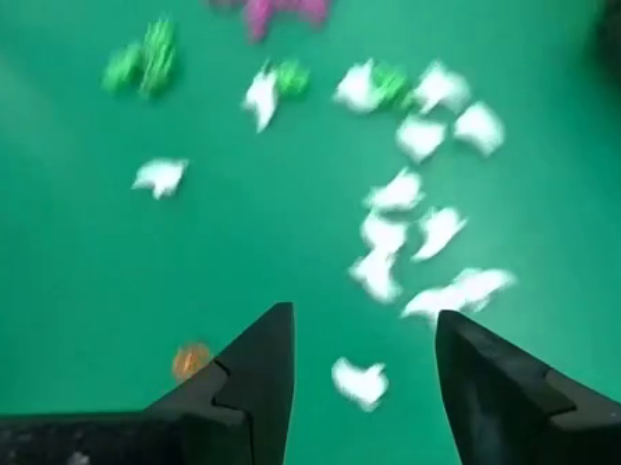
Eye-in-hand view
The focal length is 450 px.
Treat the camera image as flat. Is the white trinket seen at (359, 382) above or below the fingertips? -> below
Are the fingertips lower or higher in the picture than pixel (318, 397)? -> higher
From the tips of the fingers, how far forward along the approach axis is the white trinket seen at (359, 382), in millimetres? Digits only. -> 141
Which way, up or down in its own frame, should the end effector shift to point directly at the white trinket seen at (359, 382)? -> down
